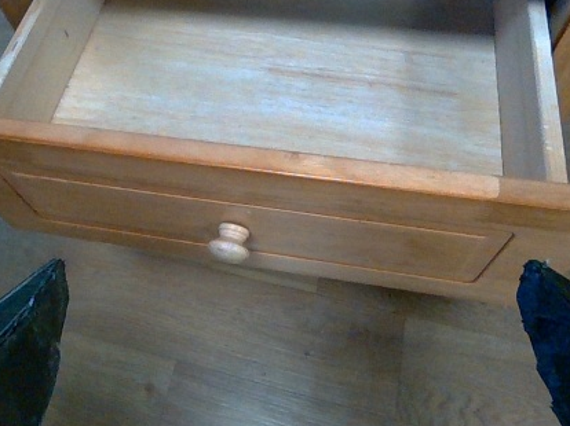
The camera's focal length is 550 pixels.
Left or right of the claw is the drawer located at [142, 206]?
left
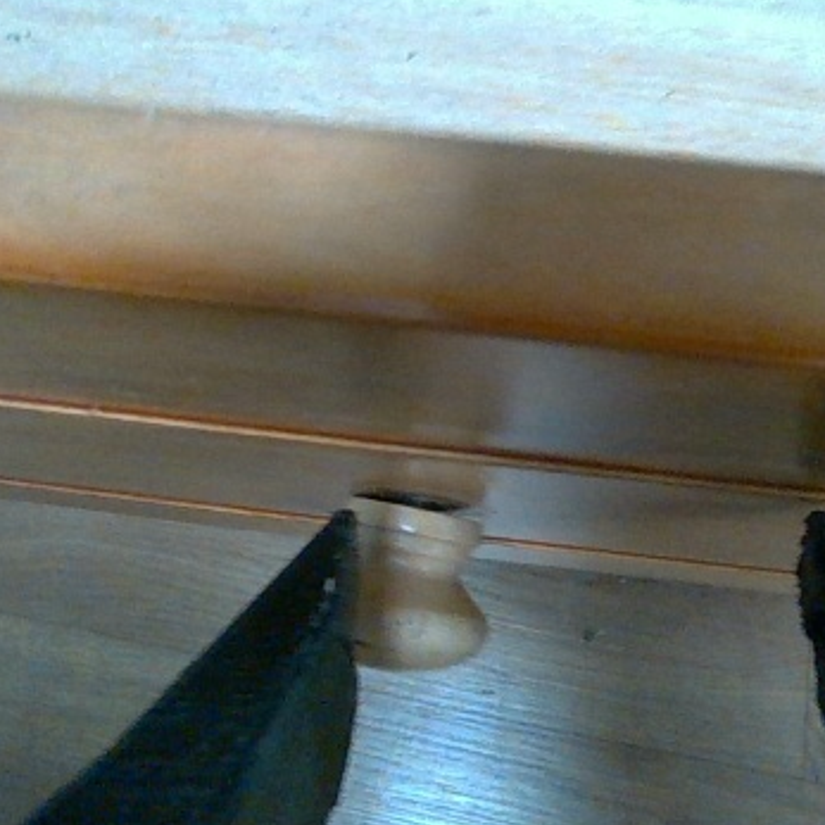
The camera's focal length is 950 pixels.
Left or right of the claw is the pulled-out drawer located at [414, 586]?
left
